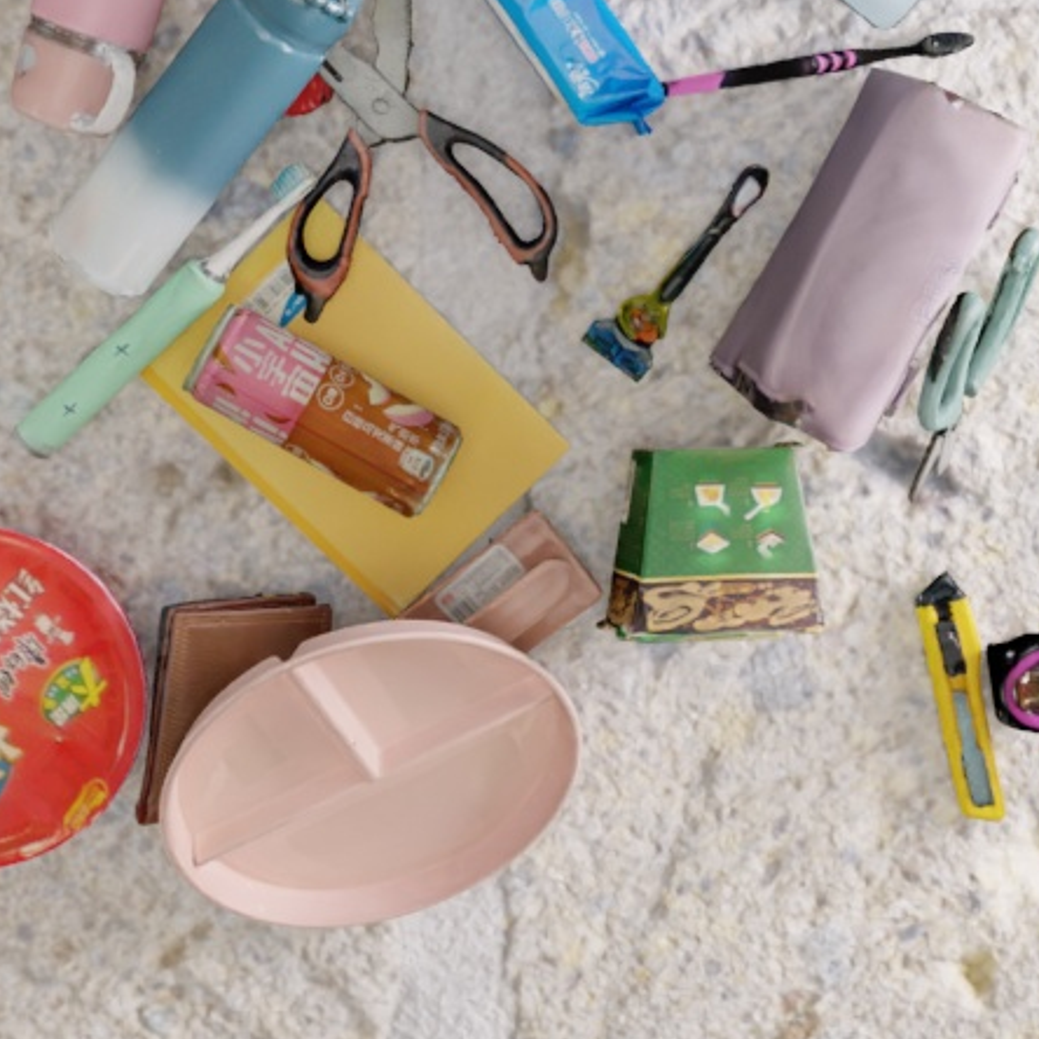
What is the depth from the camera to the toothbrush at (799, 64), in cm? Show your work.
Edge pixels: (663, 87), (975, 38)
Real size parallel to the image plane: about 17.8 cm
Size in the image = sqrt((975 - 663)^2 + (87 - 38)^2) = 316 px
Focal length: about 2150 px
Depth = focal length * real size / size in the image = 2150 * 17.8 / 316 = 121.1 cm
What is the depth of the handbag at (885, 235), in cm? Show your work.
Edge pixels: (961, 96), (779, 422)
Real size parallel to the image plane: about 20.2 cm
Size in the image = sqrt((961 - 779)^2 + (422 - 96)^2) = 373 px
Depth = focal length * real size / size in the image = 2150 * 20.2 / 373 = 116.4 cm
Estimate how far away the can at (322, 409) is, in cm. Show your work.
Edge pixels: (209, 345), (444, 476)
Real size parallel to the image plane: about 14.7 cm
Size in the image = sqrt((444 - 209)^2 + (476 - 345)^2) = 269 px
Depth = focal length * real size / size in the image = 2150 * 14.7 / 269 = 117.5 cm
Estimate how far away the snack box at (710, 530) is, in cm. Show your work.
Edge pixels: (614, 556), (814, 557)
Real size parallel to the image plane: about 11.1 cm
Size in the image = sqrt((814 - 614)^2 + (557 - 556)^2) = 200 px
Depth = focal length * real size / size in the image = 2150 * 11.1 / 200 = 119.3 cm
